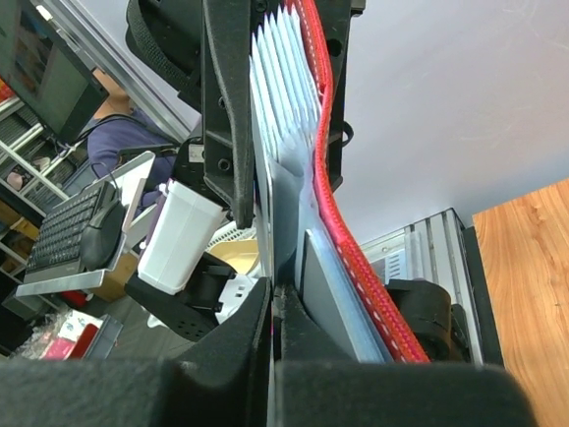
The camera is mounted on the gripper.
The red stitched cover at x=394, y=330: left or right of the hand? right
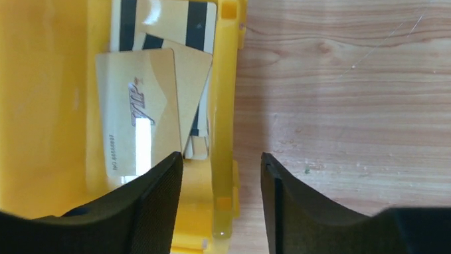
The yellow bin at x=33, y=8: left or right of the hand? left
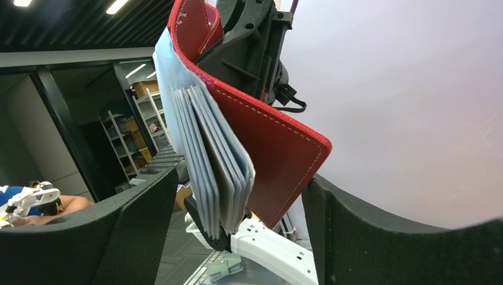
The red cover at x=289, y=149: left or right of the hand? right
